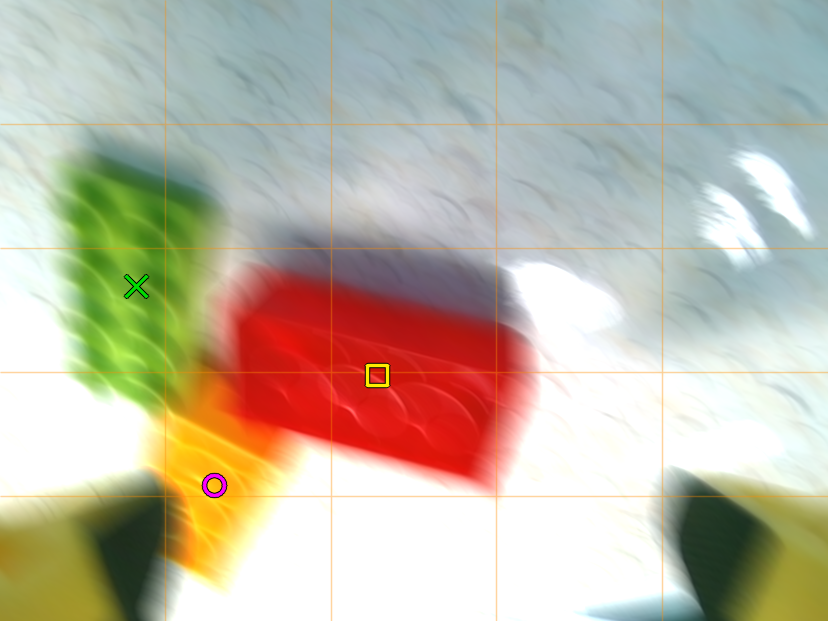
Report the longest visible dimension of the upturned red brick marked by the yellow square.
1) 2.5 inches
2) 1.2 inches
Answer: 1
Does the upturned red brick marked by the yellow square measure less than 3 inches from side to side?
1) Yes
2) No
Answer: 1
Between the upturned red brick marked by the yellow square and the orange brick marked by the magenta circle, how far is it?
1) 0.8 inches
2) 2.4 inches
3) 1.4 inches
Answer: 2
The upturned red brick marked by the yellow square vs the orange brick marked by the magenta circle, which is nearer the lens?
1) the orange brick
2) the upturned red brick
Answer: 2
